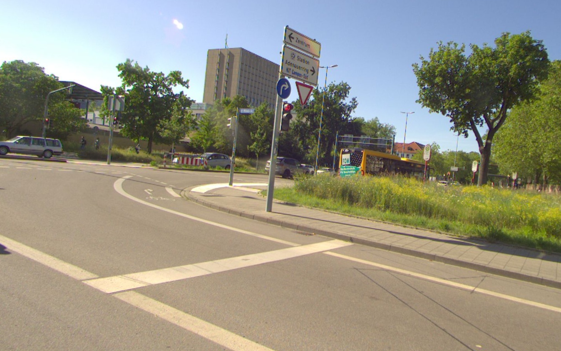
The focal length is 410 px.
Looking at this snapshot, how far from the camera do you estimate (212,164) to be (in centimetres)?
3753

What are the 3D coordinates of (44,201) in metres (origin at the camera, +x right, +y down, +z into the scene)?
(-5.63, 0.59, 10.39)

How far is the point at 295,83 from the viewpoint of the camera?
40.3ft

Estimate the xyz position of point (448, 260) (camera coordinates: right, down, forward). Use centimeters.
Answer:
(349, 169, 828)

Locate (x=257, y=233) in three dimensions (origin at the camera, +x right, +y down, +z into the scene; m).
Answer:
(-0.50, 1.25, 9.29)

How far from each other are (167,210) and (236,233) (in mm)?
3081

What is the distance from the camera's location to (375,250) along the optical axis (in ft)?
28.9

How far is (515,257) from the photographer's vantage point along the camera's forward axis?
8.91m

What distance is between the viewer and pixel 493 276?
24.7 feet

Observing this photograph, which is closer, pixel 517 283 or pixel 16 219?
pixel 517 283

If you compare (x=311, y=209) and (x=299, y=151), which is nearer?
(x=311, y=209)

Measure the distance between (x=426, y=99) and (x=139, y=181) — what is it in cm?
1780

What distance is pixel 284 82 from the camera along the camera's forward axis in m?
12.1

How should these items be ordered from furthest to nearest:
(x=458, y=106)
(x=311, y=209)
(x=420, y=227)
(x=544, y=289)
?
(x=458, y=106)
(x=311, y=209)
(x=420, y=227)
(x=544, y=289)

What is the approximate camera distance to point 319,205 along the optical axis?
1399 centimetres

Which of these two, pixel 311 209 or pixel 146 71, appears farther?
pixel 146 71

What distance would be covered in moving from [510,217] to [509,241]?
1.88 meters

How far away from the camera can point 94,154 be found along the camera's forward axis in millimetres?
40704

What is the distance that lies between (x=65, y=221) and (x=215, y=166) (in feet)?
97.2

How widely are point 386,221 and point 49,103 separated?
38.6 meters

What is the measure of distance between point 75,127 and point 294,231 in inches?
1843

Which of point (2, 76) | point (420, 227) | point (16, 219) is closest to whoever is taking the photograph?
point (16, 219)

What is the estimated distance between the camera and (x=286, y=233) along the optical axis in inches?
387
